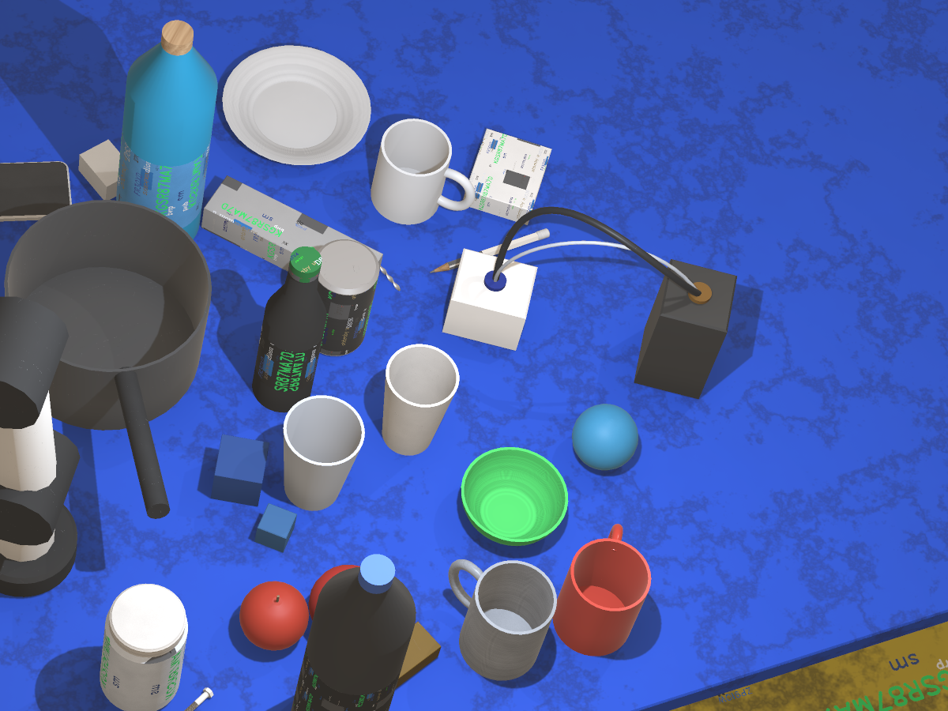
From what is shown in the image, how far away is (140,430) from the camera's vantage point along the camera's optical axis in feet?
8.829

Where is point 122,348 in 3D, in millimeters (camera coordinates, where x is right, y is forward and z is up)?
(-352, 2881, 7)

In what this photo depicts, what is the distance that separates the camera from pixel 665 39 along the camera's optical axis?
3210 mm

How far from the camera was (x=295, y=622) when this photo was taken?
269.7 centimetres

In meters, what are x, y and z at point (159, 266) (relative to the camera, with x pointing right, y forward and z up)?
(-0.318, 2.905, 0.090)

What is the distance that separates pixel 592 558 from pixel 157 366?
18.00 inches

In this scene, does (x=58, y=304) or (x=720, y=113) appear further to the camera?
(x=720, y=113)

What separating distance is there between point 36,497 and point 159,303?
0.376 meters

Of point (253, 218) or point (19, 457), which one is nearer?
point (19, 457)

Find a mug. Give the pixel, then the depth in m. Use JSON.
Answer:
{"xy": [504, 617], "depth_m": 2.787}

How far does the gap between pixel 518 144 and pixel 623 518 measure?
0.446m

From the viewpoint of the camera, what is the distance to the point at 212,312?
2926 millimetres

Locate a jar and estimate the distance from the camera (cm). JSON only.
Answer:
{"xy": [143, 648], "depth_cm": 256.9}

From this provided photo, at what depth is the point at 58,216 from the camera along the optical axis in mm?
2829

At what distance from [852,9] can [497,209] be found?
20.94 inches

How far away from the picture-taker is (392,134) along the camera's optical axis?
2989mm

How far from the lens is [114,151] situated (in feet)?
9.774

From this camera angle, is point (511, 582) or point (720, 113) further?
point (720, 113)

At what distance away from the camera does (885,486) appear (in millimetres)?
2941
